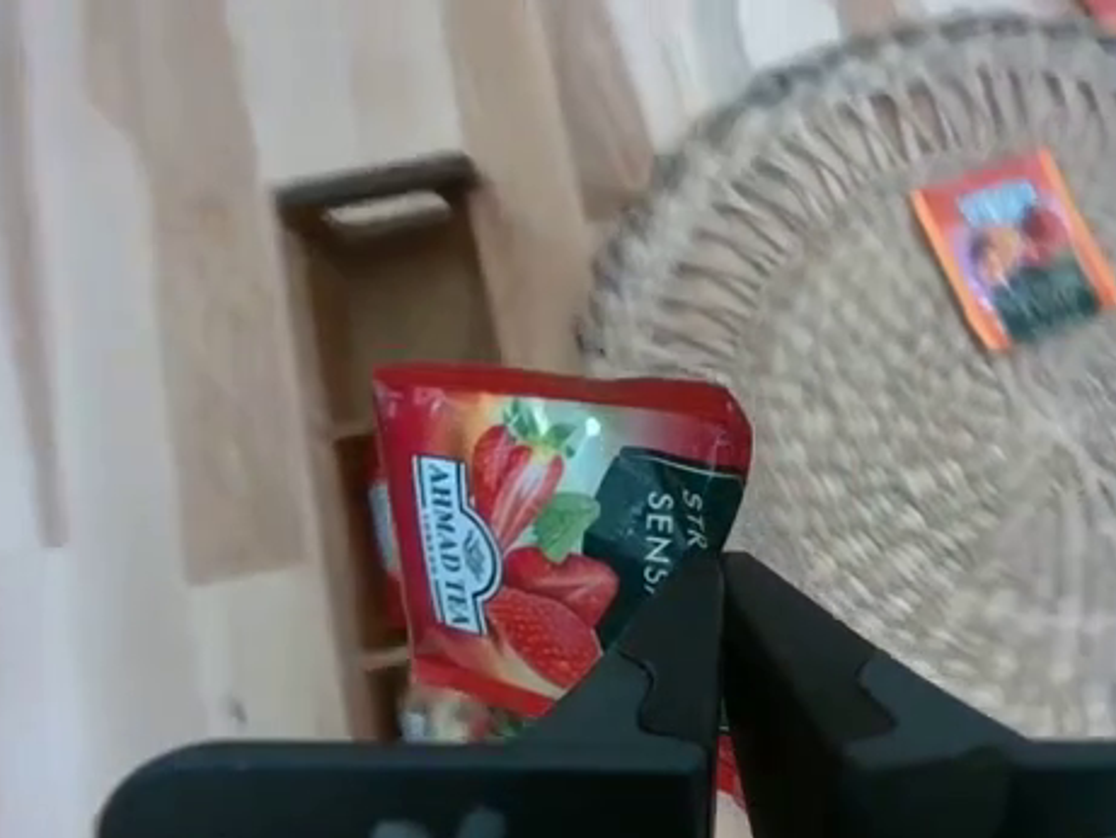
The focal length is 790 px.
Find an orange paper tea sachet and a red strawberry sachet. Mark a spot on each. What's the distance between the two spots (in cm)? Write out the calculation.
Orange paper tea sachet: pixel (1030, 274), depth ≈ 32.5 cm
Red strawberry sachet: pixel (567, 483), depth ≈ 11.8 cm
Gap across the image ≈ 18.9 cm
Depth gap = 32.5 − 11.8 = 20.7 cm
Total distance = √(gap across the image² + depth gap²) = √(18.9² + 20.7²) = 28.0 cm
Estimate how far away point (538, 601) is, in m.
0.12
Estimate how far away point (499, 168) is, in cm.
33.4
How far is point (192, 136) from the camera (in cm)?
32.9
